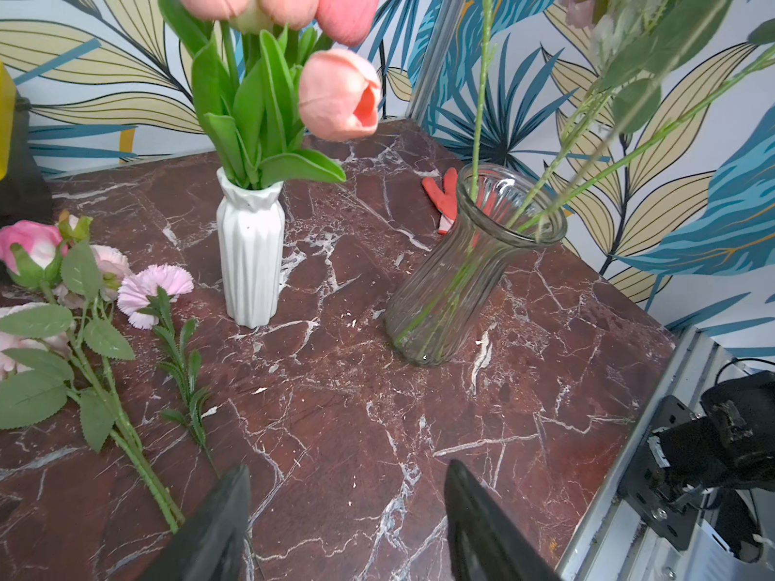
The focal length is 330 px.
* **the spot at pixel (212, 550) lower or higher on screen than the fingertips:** lower
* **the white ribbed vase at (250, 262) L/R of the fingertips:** left
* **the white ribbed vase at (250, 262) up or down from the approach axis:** down
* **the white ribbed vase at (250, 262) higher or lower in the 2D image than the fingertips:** higher
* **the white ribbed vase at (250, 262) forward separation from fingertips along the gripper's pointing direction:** 22.3 cm
